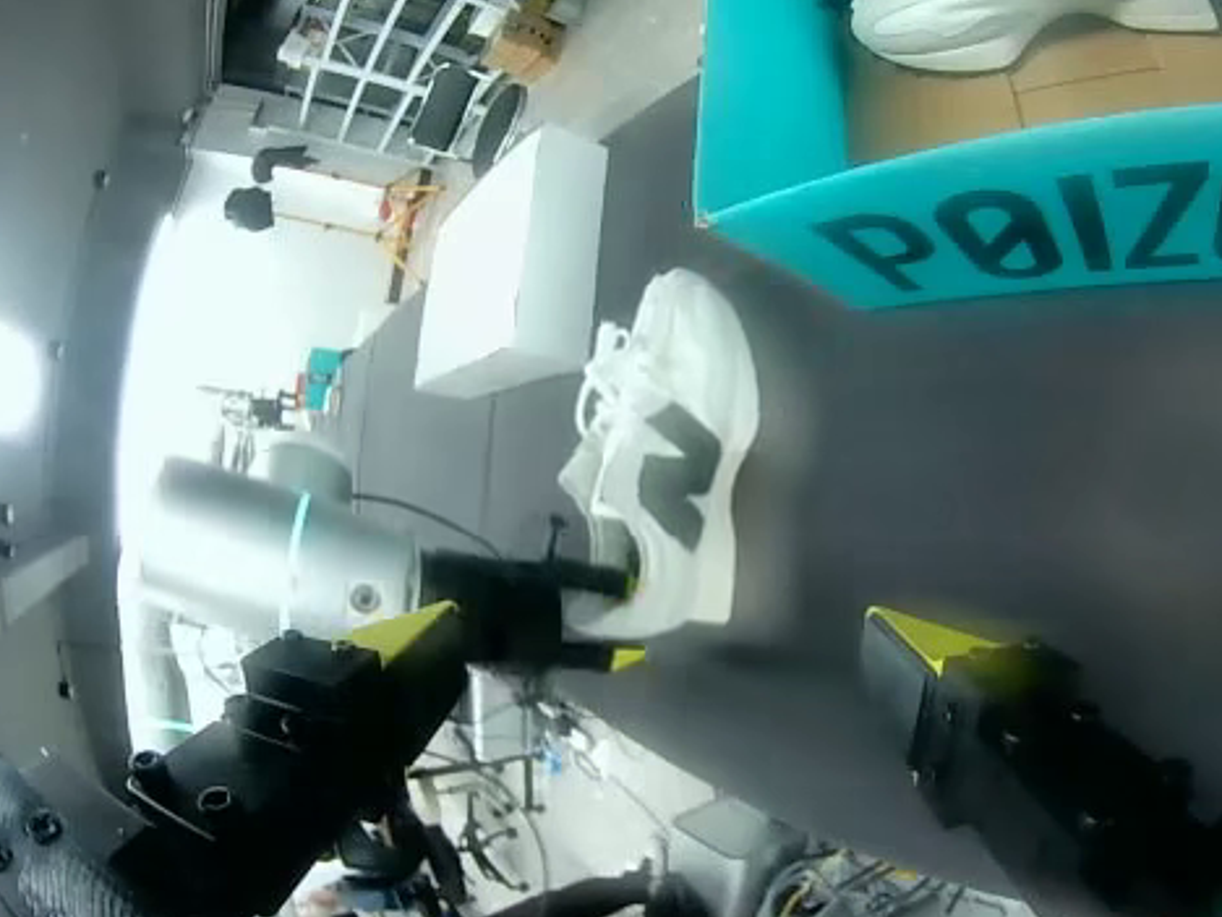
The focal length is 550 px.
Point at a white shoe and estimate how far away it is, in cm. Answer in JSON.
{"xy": [667, 403], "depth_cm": 39.9}
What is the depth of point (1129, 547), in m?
0.21
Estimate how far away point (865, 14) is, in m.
0.29
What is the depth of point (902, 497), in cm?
32.4
